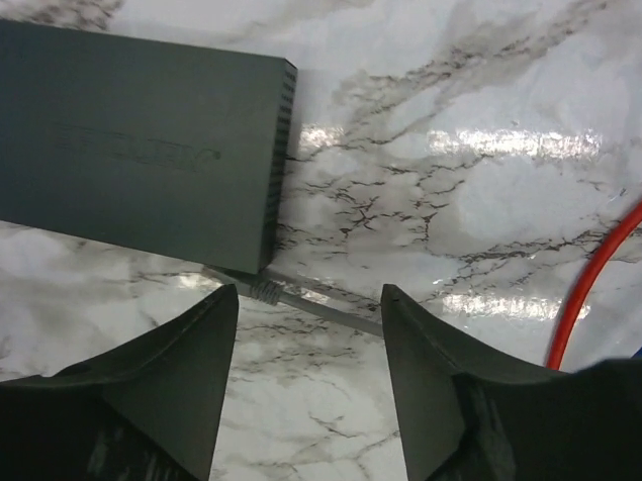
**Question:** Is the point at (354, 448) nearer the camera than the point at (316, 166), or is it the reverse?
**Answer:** The point at (316, 166), it seems.

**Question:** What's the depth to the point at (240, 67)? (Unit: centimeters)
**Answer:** About 17.2 cm from the camera.

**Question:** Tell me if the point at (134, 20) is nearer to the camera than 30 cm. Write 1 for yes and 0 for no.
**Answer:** 1

